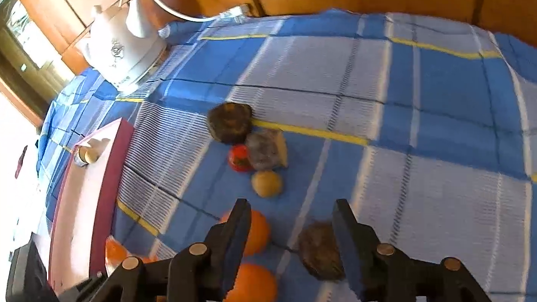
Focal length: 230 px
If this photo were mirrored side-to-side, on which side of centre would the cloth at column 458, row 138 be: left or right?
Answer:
left
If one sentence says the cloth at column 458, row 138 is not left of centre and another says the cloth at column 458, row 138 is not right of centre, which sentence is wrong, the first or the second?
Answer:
the second
